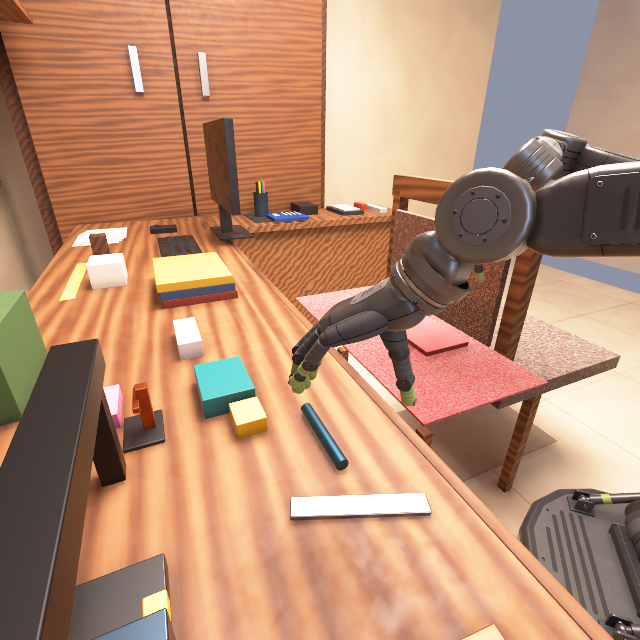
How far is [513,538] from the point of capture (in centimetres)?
44.3

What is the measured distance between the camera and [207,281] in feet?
3.490

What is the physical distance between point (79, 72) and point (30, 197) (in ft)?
2.894

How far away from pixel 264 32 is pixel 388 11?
119.9cm

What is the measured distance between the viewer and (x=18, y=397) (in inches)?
24.39

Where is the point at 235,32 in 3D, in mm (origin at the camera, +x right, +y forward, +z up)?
(-465, 2032, 1580)

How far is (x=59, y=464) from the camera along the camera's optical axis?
0.276 m

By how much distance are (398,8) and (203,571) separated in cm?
352.8

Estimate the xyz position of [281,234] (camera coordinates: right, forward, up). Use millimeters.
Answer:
(-232, 2228, 515)

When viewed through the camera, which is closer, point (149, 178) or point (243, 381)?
point (243, 381)

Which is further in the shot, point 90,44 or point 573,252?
point 90,44

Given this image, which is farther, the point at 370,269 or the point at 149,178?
the point at 370,269

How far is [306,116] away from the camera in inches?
92.78

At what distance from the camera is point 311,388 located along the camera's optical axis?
713 mm

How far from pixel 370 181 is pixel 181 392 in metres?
2.900

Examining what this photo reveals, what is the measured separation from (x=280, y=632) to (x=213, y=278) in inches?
34.20

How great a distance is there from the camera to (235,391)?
63.7cm

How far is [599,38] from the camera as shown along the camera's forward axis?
3.687 m

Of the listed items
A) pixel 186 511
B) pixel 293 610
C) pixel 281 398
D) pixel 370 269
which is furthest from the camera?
pixel 370 269

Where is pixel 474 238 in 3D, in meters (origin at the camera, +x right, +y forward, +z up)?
(0.112, 0.268, 0.059)

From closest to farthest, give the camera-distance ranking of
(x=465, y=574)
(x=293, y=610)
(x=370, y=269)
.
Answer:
(x=293, y=610), (x=465, y=574), (x=370, y=269)

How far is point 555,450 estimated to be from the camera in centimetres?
156.5

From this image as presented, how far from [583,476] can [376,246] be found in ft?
5.549
